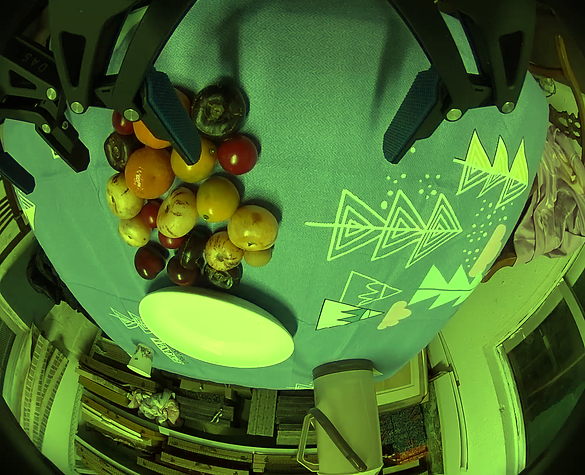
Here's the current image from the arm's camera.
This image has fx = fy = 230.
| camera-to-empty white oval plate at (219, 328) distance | 0.345 m. |
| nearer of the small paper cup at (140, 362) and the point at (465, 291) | The point at (465, 291). |
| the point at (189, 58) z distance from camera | 0.125 m. |
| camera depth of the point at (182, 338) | 0.362 m. |
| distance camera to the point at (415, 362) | 1.173 m. |
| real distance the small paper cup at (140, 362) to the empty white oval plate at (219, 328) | 0.343 m. |
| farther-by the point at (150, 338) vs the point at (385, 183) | 0.233 m. |
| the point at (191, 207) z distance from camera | 0.176 m. |
